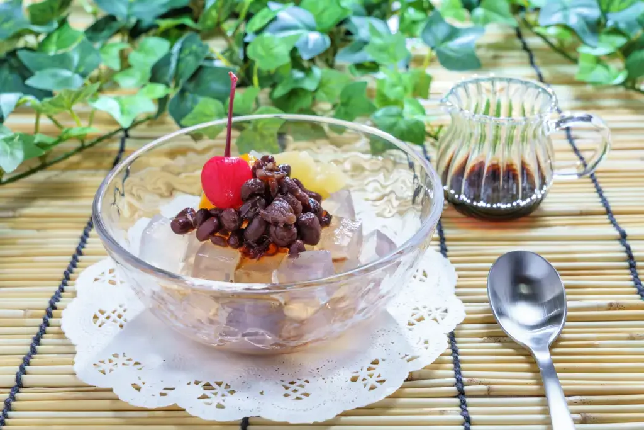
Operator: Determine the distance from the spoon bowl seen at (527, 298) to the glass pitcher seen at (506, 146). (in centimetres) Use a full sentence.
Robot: Taking depth into account, the spoon bowl seen at (527, 298) and the glass pitcher seen at (506, 146) are 8.3 cm apart.
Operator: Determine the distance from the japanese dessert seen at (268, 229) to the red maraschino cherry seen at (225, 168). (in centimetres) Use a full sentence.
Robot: Taking depth into account, the japanese dessert seen at (268, 229) and the red maraschino cherry seen at (225, 168) are 3.1 cm apart.
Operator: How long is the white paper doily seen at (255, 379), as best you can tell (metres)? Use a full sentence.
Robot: The true length of the white paper doily seen at (255, 379), not its pixel size, is 0.134 m.
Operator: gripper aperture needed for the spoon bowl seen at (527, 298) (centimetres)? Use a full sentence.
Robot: Side to side, the width of the spoon bowl seen at (527, 298) is about 2.9 cm.
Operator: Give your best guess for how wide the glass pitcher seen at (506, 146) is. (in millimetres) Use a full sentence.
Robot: To fit around the glass pitcher seen at (506, 146), the fingers should spread 74 mm.
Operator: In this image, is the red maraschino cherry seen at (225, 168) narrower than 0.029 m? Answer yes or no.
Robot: Yes
